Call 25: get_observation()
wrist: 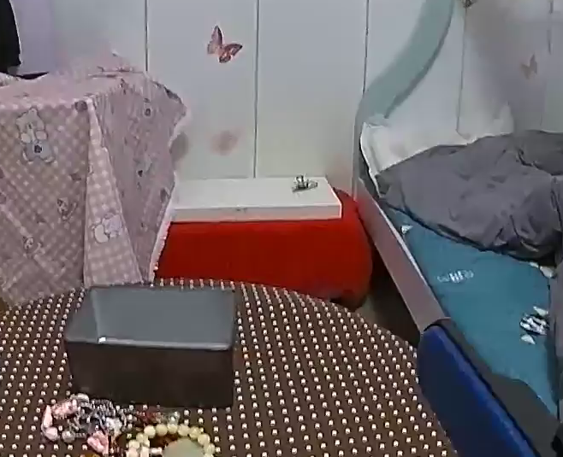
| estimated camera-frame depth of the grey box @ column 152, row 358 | 1.3 ft |
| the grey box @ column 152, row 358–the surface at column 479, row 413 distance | 1.2 ft |
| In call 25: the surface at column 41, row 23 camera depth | 5.1 ft |
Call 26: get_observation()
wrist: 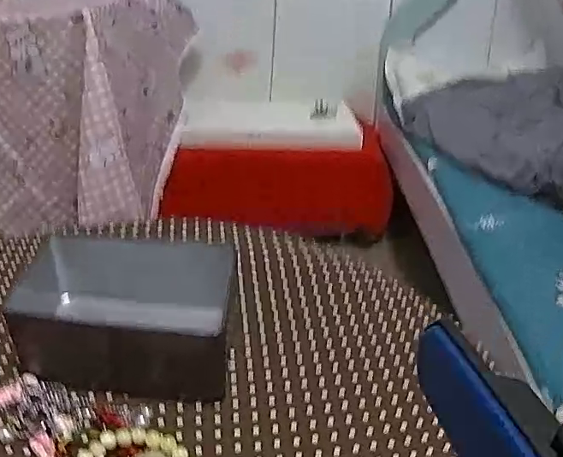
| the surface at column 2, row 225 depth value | 3.7 ft |
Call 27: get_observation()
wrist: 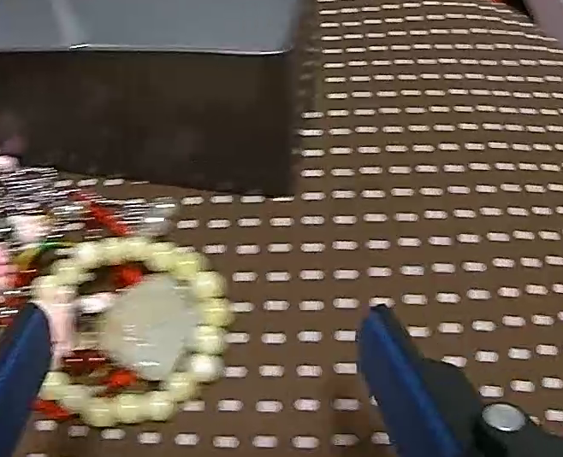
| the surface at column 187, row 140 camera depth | 0.6 ft |
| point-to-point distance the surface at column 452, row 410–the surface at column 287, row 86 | 0.4 ft |
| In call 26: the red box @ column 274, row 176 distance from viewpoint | 5.1 ft |
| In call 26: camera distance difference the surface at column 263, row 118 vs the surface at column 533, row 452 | 5.1 ft |
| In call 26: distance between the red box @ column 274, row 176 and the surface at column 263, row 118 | 0.7 ft |
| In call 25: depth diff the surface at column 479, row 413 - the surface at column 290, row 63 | -5.6 ft |
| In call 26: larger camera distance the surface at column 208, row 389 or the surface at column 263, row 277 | the surface at column 263, row 277 |
